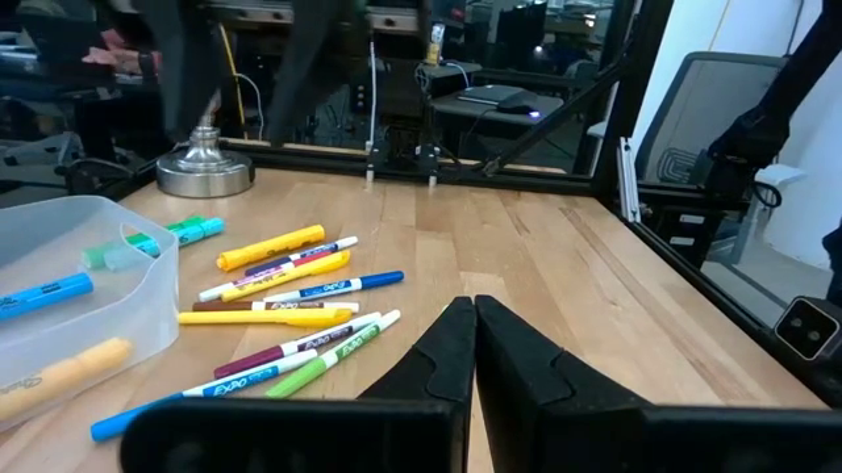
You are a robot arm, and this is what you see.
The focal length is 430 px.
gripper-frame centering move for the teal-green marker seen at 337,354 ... left: 8 centimetres; down: 14 centimetres
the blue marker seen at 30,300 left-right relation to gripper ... left
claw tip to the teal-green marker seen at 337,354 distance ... 24 centimetres
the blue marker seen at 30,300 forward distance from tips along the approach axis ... 19 centimetres
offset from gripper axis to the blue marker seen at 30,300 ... left: 31 centimetres; down: 10 centimetres
